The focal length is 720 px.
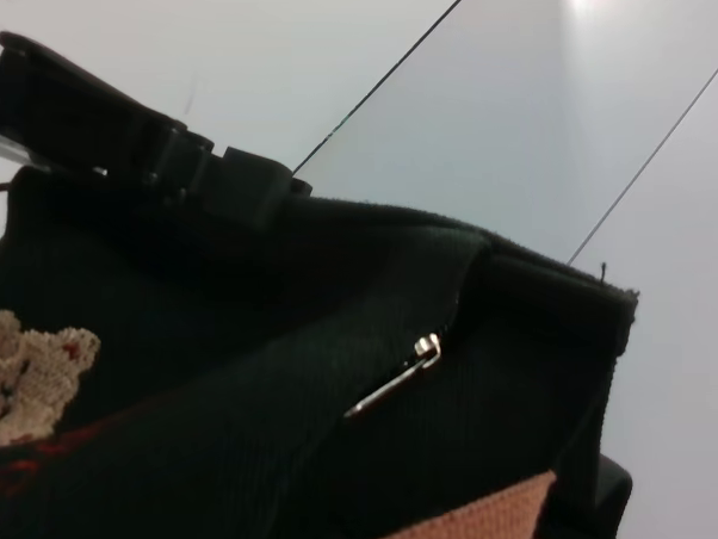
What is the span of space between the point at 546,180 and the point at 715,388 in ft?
0.87

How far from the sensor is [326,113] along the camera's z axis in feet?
2.86

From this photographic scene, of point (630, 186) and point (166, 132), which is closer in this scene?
point (166, 132)

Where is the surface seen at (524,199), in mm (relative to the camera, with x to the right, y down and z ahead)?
(165, -70, 717)

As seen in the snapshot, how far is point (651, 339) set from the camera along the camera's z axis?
1.898 feet

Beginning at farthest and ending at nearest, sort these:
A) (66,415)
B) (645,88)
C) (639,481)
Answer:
(645,88)
(639,481)
(66,415)

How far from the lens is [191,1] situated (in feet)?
2.45

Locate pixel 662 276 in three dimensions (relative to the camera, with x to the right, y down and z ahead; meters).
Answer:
(0.256, 0.006, 0.609)

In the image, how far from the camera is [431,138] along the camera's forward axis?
2.658ft

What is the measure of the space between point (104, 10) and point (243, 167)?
60.7 cm

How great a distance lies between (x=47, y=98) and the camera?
17.9 cm

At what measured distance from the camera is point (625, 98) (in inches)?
29.22

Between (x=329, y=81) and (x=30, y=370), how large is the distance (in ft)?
2.43

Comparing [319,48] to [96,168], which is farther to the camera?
[319,48]

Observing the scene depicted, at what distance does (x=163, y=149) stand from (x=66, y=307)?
44 mm

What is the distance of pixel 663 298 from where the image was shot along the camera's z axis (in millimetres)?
597

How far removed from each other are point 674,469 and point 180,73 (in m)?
0.59

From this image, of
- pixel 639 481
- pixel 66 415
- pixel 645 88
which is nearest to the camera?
pixel 66 415

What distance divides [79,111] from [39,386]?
0.07 metres

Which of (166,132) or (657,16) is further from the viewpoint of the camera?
(657,16)

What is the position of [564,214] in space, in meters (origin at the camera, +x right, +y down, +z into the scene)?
(0.197, -0.053, 0.690)

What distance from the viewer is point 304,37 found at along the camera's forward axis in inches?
32.72

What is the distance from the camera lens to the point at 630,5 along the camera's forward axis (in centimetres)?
80.9
